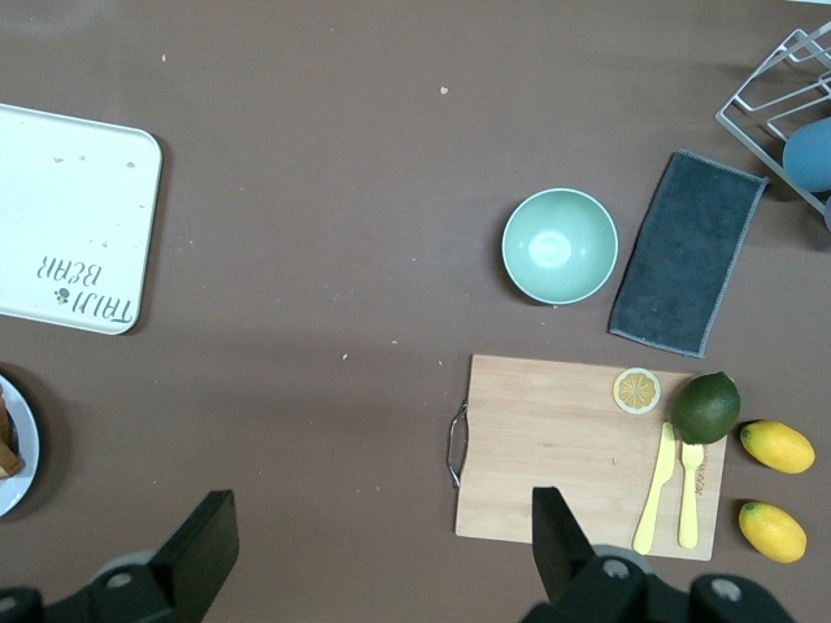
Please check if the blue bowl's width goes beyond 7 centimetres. yes
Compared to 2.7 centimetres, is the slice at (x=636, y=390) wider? yes
